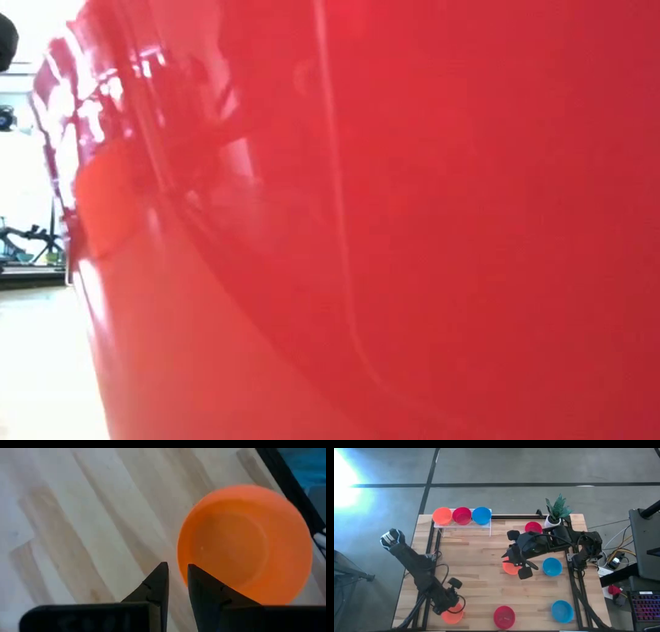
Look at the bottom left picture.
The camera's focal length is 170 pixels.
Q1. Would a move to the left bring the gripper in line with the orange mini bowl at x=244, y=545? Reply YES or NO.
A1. NO.

